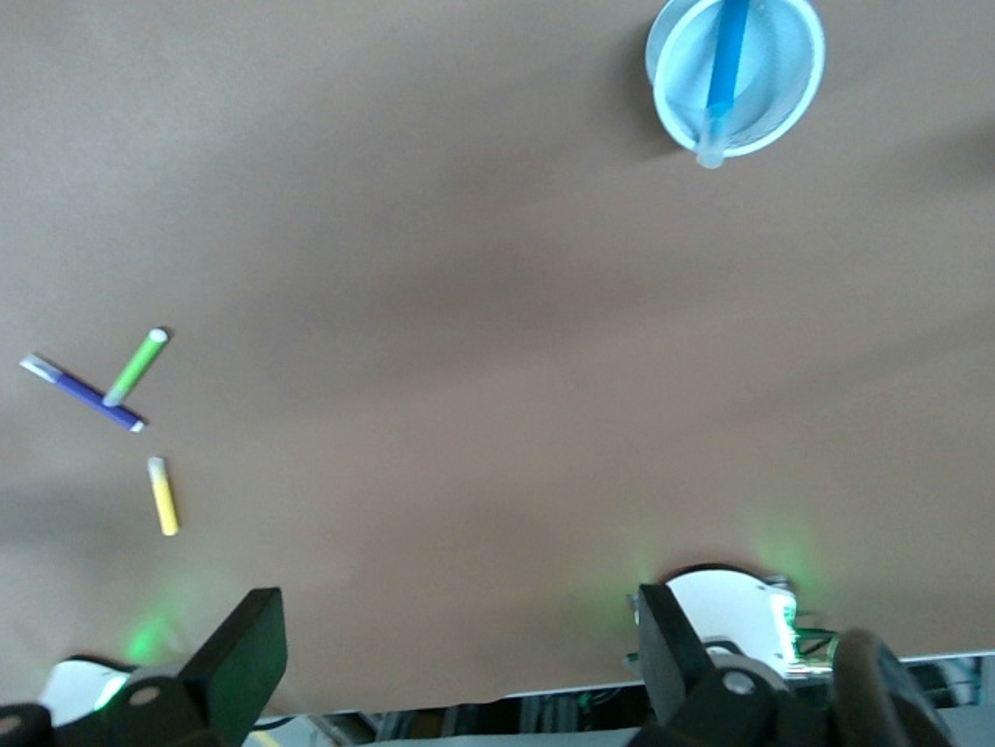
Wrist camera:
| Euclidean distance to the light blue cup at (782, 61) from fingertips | 37.8 cm |
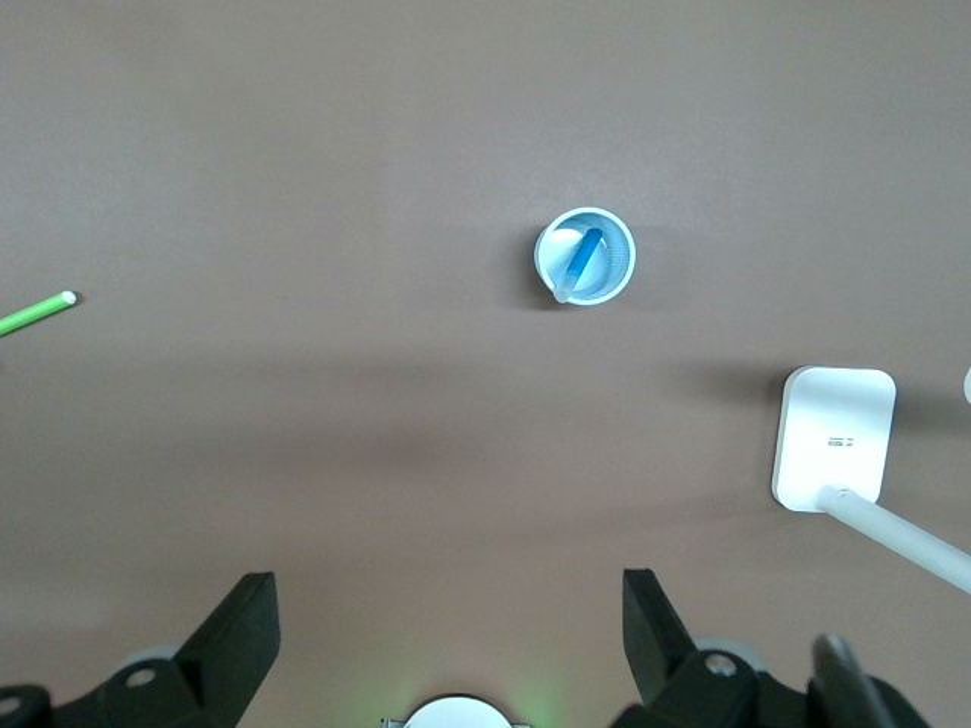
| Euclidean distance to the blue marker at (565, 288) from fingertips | 43.3 cm |
